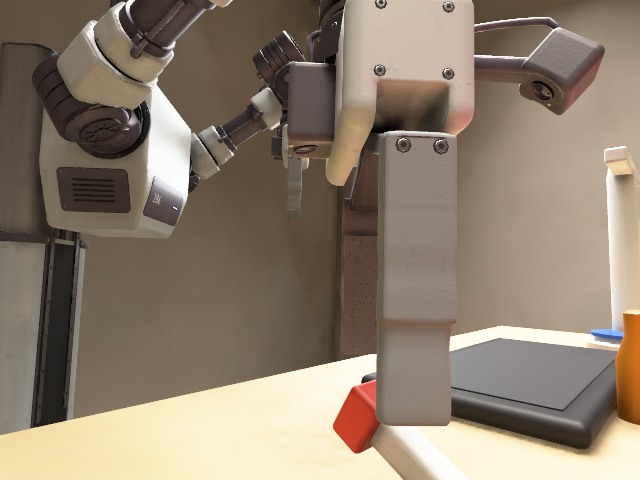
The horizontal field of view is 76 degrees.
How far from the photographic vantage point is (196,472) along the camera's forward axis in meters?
0.244

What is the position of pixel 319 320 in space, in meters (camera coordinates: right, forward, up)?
(-0.003, 2.287, -0.453)

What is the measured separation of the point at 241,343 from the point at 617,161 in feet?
5.294

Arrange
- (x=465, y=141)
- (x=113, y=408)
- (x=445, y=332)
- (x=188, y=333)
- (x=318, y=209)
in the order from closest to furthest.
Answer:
(x=445, y=332)
(x=113, y=408)
(x=188, y=333)
(x=465, y=141)
(x=318, y=209)

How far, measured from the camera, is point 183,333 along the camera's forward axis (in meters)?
1.675

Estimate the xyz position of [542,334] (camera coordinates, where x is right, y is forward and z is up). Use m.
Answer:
(0.496, 0.907, -0.211)

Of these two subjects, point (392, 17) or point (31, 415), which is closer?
point (392, 17)

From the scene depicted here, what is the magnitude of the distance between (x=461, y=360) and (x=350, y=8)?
44.1 centimetres

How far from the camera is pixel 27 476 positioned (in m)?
0.235

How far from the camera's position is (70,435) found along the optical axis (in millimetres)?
295

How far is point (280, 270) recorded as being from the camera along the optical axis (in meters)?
2.086

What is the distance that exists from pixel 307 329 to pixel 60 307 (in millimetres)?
1552

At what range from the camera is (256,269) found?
197.1cm

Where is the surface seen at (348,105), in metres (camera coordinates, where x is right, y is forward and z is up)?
(0.010, 0.142, 0.047)

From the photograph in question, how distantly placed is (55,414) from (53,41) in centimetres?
123.6

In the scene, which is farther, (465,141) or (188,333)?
(465,141)

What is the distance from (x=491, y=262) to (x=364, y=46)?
183.6 centimetres

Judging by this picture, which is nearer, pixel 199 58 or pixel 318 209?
pixel 199 58

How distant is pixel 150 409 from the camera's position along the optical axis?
1.163 ft

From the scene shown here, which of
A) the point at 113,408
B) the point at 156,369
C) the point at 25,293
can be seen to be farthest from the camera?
the point at 156,369

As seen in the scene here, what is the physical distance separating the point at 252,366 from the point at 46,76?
1.614m

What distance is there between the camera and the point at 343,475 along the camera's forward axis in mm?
245

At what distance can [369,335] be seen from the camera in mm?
240
